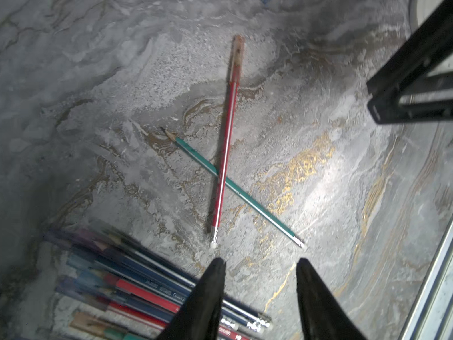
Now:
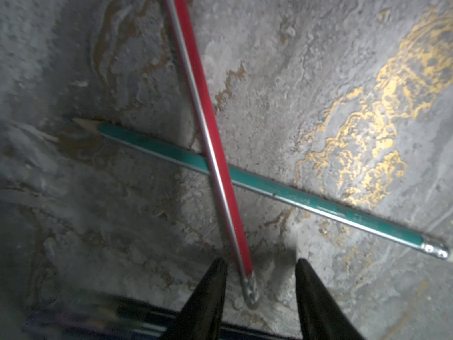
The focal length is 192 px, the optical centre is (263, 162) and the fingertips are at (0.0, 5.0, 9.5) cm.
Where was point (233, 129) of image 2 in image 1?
[231, 160]
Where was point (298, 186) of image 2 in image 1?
[250, 195]
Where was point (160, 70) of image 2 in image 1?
[211, 128]
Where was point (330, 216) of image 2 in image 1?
[261, 212]
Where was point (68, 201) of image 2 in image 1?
[131, 164]
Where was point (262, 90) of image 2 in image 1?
[248, 150]
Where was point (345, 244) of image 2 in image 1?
[262, 231]
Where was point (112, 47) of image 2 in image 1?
[196, 112]
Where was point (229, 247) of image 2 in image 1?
[207, 216]
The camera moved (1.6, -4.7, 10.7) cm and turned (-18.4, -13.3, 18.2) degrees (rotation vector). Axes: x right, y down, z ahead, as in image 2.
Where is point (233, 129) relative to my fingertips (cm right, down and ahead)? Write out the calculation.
Match in image 1: (231, 160)
Lens distortion: small
With the camera's turn undone = (231, 160) rotated by (18.4, 13.3, -18.2) degrees = (266, 101)
Parallax in x = 266 - 233 = 33 px
Pixels from centre = 266 - 263 = 3 px
Depth = (focal length · move right - pixels from centre · move ahead) / parallax = (192 · 1.6 - 3 · 10.7) / 33 = (307.2 - 32.1) / 33 = 275.1 / 33 = 8.3 cm
Right of the camera = (x - centre x) · depth / focal length = (233 - 263) · 8.3 / 192 = -1.3 cm
Down from the camera = (y - centre y) · depth / focal length = (129 - 162) · 8.3 / 192 = -1.4 cm
From the fingertips = (right, down, depth) - fingertips = (-1.3, -1.4, 8.3) - (0.0, 5.0, 9.5) = (-1.3, -6.4, -1.2) cm
Would the fingertips close on that exact spot? no
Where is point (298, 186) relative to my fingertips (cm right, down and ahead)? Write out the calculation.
Match in image 1: (250, 195)
Lens distortion: small
With the camera's turn undone = (250, 195) rotated by (18.4, 13.3, -18.2) degrees = (296, 129)
Parallax in y = 129 - 186 = -57 px
Pixels from centre = 129 - 162 = -33 px
Depth = (focal length · move down - pixels from centre · move ahead) / parallax = (192 · (-4.7) - (-33) · 10.7) / (-57) = (-902.4 - (-353.1)) / (-57) = -549.3 / (-57) = 9.6 cm
Right of the camera = (x - centre x) · depth / focal length = (298 - 263) · 9.6 / 192 = 1.8 cm
Down from the camera = (y - centre y) · depth / focal length = (186 - 162) · 9.6 / 192 = 1.2 cm
From the fingertips = (right, down, depth) - fingertips = (1.8, 1.2, 9.6) - (0.0, 5.0, 9.5) = (1.8, -3.8, 0.1) cm
Would the fingertips close on that exact spot? no
